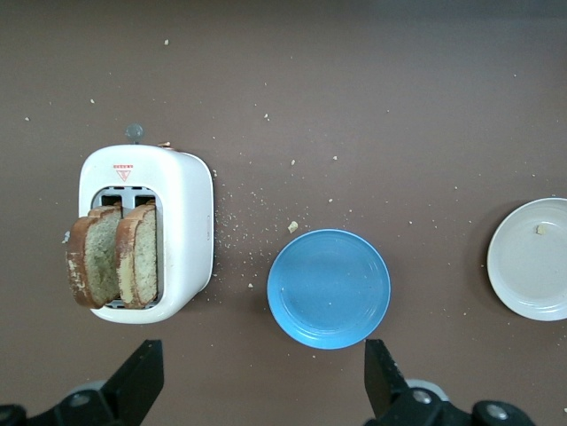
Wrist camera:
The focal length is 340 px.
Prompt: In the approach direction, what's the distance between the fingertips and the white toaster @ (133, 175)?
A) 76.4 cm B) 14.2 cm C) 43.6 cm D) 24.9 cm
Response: D) 24.9 cm

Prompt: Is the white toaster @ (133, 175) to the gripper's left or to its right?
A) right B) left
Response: B) left

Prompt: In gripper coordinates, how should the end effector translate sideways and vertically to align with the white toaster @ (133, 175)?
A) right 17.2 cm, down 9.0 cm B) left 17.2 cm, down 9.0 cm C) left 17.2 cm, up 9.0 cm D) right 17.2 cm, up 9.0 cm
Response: C) left 17.2 cm, up 9.0 cm

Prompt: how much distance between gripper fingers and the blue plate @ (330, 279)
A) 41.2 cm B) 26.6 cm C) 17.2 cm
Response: A) 41.2 cm

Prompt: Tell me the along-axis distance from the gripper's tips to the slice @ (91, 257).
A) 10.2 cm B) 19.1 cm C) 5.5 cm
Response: B) 19.1 cm

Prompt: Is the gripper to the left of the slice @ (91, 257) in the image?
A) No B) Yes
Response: A) No

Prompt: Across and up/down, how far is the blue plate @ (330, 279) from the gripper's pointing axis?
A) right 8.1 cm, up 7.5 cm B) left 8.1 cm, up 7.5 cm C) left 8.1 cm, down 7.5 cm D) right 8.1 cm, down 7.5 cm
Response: D) right 8.1 cm, down 7.5 cm

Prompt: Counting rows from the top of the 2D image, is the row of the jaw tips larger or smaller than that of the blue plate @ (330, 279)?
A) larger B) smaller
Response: A) larger

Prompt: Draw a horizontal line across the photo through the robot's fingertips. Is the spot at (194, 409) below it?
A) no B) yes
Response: B) yes

